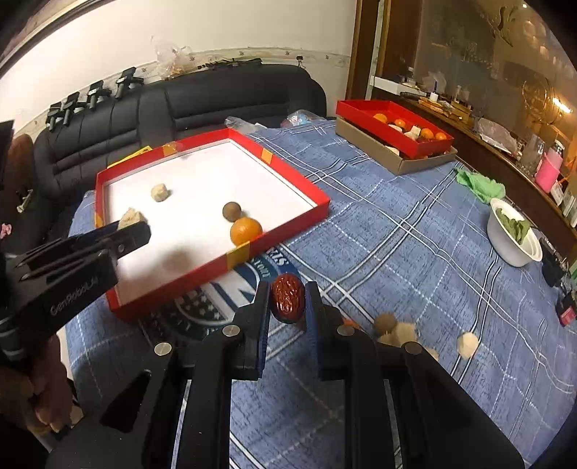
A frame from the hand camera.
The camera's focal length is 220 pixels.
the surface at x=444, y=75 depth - 68.1cm.
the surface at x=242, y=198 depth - 28.2cm.
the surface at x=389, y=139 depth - 39.3cm.
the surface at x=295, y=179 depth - 29.8cm.
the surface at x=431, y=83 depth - 72.3cm.
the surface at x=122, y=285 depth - 17.9cm.
